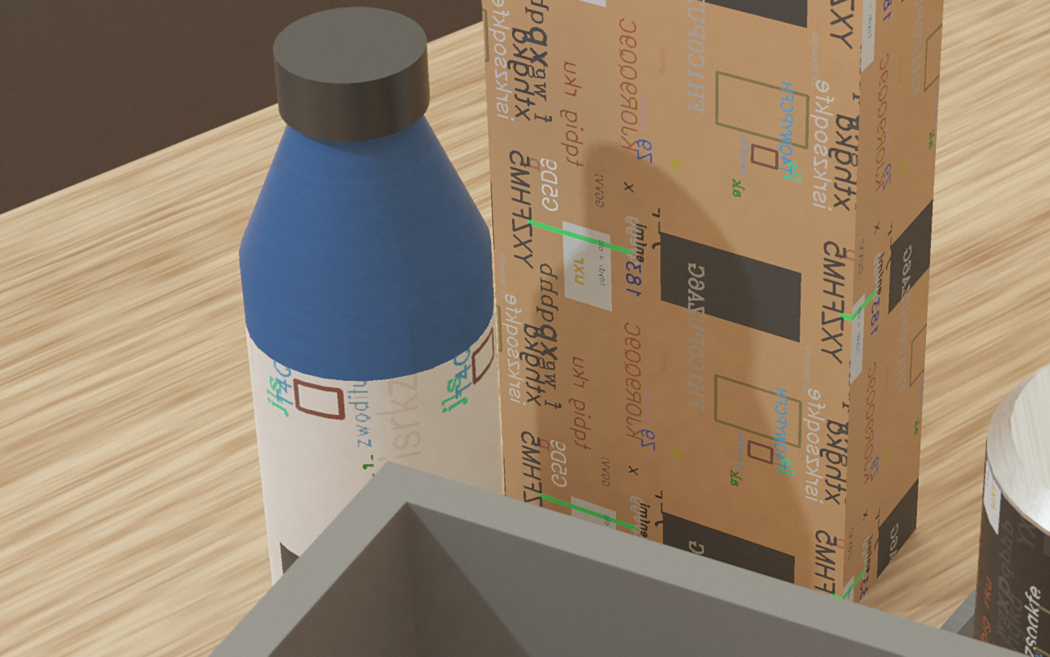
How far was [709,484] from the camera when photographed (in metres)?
0.677

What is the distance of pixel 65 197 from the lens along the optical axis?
0.838 m

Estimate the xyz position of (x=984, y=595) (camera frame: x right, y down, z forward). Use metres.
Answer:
(0.083, 0.048, 0.546)

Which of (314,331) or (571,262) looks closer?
(314,331)

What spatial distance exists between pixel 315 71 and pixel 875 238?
0.415 ft

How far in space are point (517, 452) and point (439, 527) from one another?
0.260m

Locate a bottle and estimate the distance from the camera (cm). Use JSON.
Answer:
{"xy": [363, 283], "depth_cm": 59.4}

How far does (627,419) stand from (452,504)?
0.781ft

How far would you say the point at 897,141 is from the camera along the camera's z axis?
2.051 ft

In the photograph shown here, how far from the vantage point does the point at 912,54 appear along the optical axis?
619 mm

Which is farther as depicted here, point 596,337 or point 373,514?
point 596,337

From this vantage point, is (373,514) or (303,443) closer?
(373,514)

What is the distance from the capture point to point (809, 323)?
0.637 m

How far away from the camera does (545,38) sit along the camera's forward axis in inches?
25.01

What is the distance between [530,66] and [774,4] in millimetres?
65

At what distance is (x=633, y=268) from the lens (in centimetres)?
65.5

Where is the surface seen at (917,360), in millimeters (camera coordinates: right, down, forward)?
(87, 7, 673)

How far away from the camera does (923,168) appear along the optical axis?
25.30 inches
